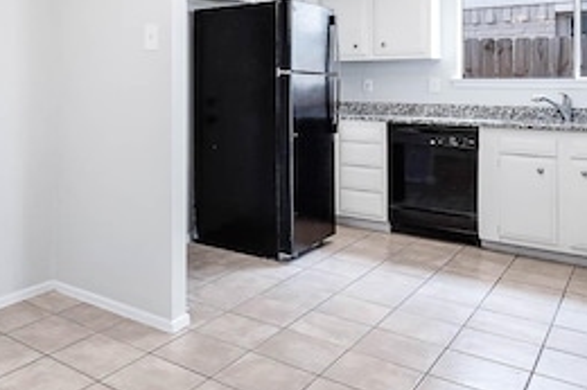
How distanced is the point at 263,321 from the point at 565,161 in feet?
8.03

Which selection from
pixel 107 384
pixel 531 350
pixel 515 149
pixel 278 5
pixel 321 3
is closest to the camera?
pixel 107 384

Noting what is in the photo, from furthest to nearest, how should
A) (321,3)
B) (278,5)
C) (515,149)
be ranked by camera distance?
(321,3) > (515,149) > (278,5)

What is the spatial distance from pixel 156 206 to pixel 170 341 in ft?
1.97

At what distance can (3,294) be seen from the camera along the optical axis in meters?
2.81

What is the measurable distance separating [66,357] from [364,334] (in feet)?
4.44

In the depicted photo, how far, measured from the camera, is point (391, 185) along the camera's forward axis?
4.88 meters

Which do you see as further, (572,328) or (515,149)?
(515,149)

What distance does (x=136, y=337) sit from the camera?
8.80 ft

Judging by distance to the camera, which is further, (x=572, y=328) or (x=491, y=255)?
(x=491, y=255)

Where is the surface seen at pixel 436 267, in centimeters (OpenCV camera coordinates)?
(81, 41, 415)

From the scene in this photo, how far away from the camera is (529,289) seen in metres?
3.87

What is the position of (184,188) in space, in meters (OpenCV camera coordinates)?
(-0.54, -0.03, 2.79)

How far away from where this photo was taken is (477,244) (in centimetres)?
475

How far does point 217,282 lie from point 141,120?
1199mm

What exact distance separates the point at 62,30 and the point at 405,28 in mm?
3100

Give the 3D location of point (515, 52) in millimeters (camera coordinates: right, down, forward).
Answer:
(1665, -1179, 5106)

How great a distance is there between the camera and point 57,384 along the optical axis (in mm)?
2207

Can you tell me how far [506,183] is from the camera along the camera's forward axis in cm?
452

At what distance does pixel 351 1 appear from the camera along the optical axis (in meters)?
5.19

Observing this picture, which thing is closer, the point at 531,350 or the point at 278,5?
the point at 531,350

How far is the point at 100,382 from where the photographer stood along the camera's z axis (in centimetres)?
227

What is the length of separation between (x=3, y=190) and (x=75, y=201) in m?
0.40
